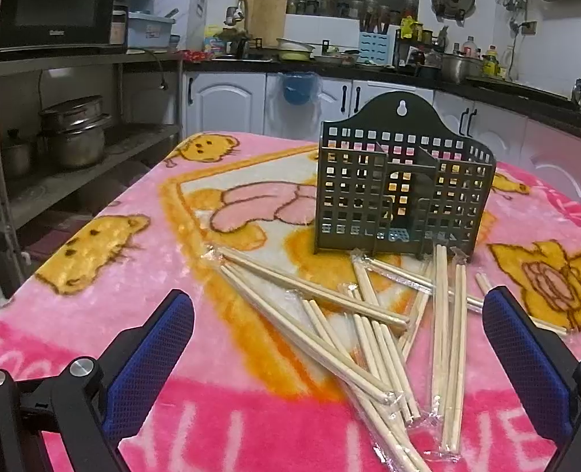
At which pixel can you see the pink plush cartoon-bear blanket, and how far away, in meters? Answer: <75, 327>, 0.232m
